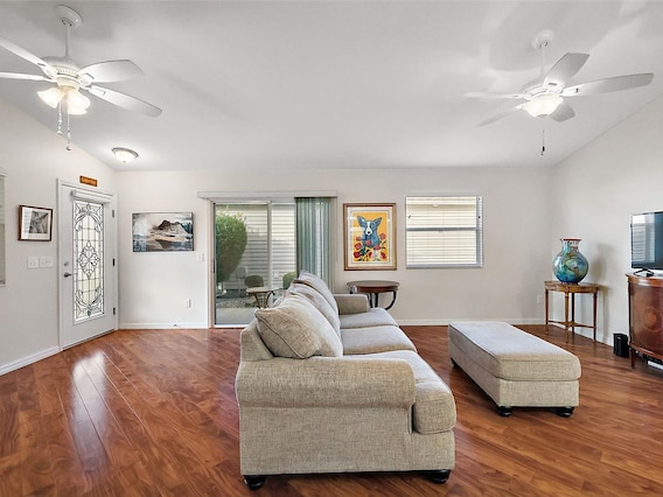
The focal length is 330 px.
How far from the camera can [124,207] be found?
16.3ft

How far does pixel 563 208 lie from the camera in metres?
4.65

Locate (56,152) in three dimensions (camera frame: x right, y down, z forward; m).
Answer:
(-3.20, -1.12, 3.93)

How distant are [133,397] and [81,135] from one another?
122 inches

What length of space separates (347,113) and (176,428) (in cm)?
320

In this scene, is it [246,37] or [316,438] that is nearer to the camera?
[316,438]

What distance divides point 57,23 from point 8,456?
2.86m

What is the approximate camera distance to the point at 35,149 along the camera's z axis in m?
3.68

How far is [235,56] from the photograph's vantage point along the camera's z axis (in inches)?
107

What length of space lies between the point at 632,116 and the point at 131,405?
5555mm

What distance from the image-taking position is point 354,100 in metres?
3.33

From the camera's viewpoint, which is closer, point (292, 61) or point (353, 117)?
point (292, 61)

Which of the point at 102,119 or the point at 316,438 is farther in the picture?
the point at 102,119

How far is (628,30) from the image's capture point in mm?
2485

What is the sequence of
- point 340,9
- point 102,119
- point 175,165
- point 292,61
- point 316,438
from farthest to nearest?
point 175,165 → point 102,119 → point 292,61 → point 340,9 → point 316,438

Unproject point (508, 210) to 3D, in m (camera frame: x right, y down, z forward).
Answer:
(2.64, -0.57, 4.90)

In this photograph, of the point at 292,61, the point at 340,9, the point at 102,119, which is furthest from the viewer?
the point at 102,119

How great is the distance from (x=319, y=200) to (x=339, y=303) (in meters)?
1.78

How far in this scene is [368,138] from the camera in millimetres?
4058

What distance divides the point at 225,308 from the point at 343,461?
3744 mm

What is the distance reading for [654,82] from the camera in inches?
120

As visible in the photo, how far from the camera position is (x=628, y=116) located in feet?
11.7

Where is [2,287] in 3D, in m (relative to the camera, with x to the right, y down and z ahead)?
(-3.24, 0.39, 3.34)
